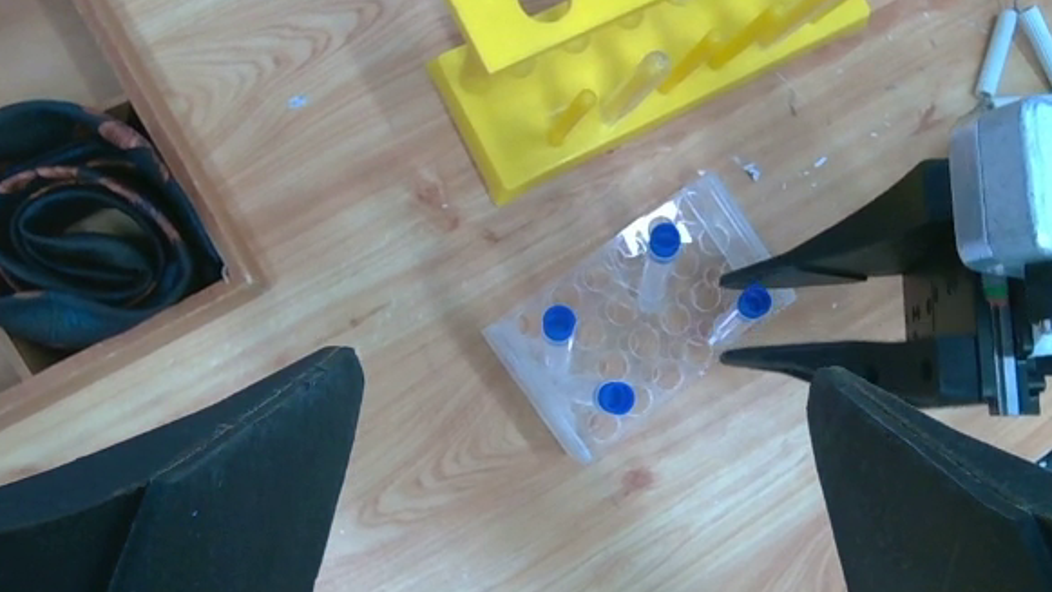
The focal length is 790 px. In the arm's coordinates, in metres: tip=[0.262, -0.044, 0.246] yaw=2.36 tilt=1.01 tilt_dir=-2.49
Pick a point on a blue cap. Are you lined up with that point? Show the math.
Blue cap: at (616, 393)
Going straight down, the gripper lands at: (483, 370)
Offset right in the picture ≈ 0.046 m
Offset up in the picture ≈ -0.008 m
Picture right, in the arm's axes = (cos(yaw), sin(yaw)) = (cos(2.36), sin(2.36)) = (-0.710, 0.704)
Picture up, in the arm's axes = (-sin(yaw), cos(yaw)) = (-0.704, -0.710)
Move = offset right * picture right + offset up * picture up = 0.046 * (-0.710, 0.704) + (-0.008) * (-0.704, -0.710) = (-0.027, 0.038) m
Goal = tip + move = (0.262, -0.044) + (-0.027, 0.038) = (0.235, -0.006) m
Length of the move = sqrt((-0.027)^2 + 0.038^2) = 0.047 m
Lined up (within 0.02 m)? 0.047 >= 0.02, so no
